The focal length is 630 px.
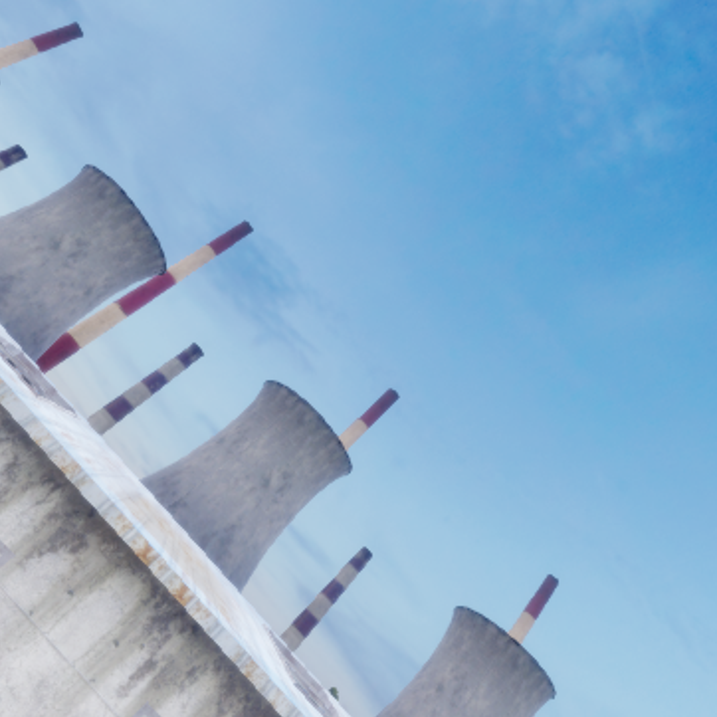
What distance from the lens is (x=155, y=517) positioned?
12.5m

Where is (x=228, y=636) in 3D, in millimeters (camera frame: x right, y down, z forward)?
(-1556, 3440, 8760)

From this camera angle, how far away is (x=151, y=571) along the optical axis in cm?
903

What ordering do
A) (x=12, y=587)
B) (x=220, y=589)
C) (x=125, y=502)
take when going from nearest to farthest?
(x=12, y=587) → (x=125, y=502) → (x=220, y=589)

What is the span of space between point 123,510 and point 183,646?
1.90 metres

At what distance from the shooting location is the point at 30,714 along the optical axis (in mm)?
8355

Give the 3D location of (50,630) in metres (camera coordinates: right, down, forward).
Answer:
(-3.61, 3.18, 8.58)

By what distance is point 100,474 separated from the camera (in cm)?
998

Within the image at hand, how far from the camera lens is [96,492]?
8.66 meters

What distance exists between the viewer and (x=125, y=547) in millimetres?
8998

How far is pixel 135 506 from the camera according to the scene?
11.0 m

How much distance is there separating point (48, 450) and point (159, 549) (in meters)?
1.93

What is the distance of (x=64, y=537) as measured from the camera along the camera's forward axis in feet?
28.9

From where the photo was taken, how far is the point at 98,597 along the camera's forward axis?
8.79m

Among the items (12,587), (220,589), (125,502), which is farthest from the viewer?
(220,589)

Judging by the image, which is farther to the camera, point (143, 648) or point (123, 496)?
point (123, 496)

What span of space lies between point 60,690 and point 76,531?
1751 millimetres

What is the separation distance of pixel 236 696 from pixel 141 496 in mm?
5582

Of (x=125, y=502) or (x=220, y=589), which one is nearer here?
(x=125, y=502)

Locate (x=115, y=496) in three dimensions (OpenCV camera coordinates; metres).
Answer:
(-3.28, 1.82, 9.57)

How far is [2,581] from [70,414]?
5524 mm

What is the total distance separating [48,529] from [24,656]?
1.39 m
